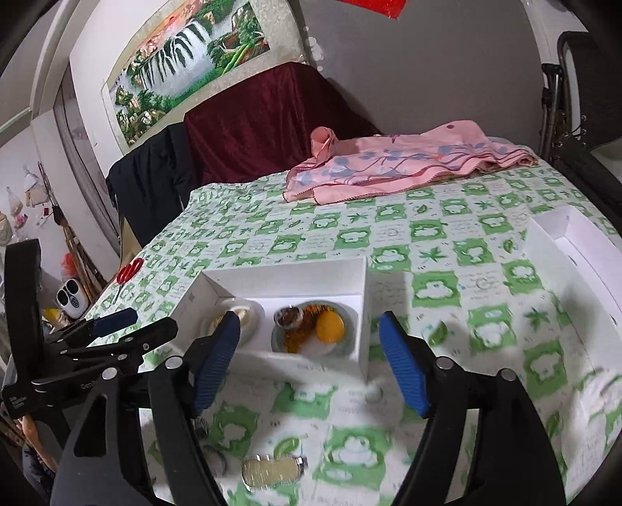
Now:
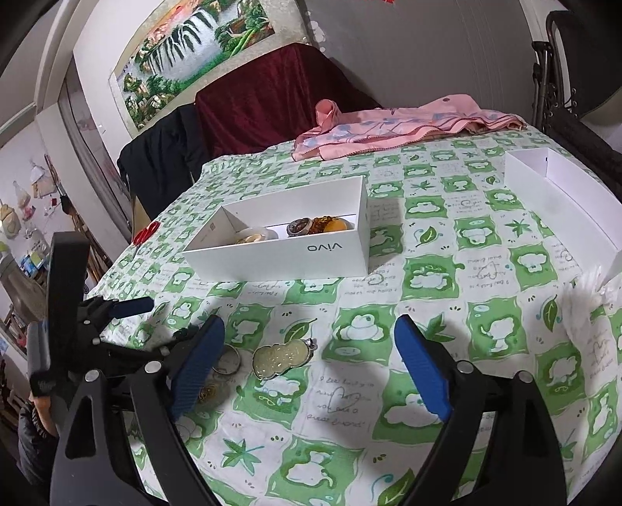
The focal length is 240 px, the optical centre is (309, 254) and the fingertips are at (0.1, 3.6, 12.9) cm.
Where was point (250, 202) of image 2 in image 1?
[233, 272]
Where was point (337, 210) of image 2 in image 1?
[332, 288]
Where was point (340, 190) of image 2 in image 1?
[338, 270]
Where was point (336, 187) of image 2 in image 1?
[333, 267]
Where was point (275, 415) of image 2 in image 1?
out of view
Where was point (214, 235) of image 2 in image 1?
[194, 305]
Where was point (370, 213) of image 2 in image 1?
[372, 297]
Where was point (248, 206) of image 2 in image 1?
[232, 275]
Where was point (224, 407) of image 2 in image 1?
out of view
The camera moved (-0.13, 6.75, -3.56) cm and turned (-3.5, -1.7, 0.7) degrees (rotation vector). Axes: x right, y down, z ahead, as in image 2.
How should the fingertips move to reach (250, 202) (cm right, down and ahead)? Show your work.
Same point in image 1: (233, 272)
Lens distortion: small
Without the rotation = (233, 272) rotated by (3.5, 1.7, -0.7) degrees = (241, 258)
Parallax in y = 258 - 202 = 56 px
Pixels from centre = 258 - 254 = 4 px
Depth = (focal length * move down - pixels from centre * move ahead) / parallax = (240 * 6.75 - 4 * (-3.56)) / 56 = (1620 - (-14.24)) / 56 = 1634.24 / 56 = 29.2 cm
Right of the camera: about -7.4 cm
Down from the camera: about -6.5 cm
Offset = (right, down, depth) - fingertips = (-7.4, -6.5, 29.2) - (0.1, 3.6, 12.9) = (-7.5, -10.1, 16.3) cm
Would closing now pinch that exact spot? no
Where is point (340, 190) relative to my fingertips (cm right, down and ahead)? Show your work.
Same point in image 1: (338, 270)
Lens distortion: small
Without the rotation = (338, 270) rotated by (3.5, 1.7, -0.7) degrees = (345, 255)
Parallax in y = 255 - 190 = 65 px
Pixels from centre = 255 - 254 = 1 px
Depth = (focal length * move down - pixels from centre * move ahead) / parallax = (240 * 6.75 - 1 * (-3.56)) / 65 = (1620 - (-3.56)) / 65 = 1623.56 / 65 = 25.0 cm
Right of the camera: about 3.4 cm
Down from the camera: about -6.8 cm
Offset = (right, down, depth) - fingertips = (3.4, -6.8, 25.0) - (0.1, 3.6, 12.9) = (3.3, -10.4, 12.1) cm
Would closing now pinch that exact spot? no
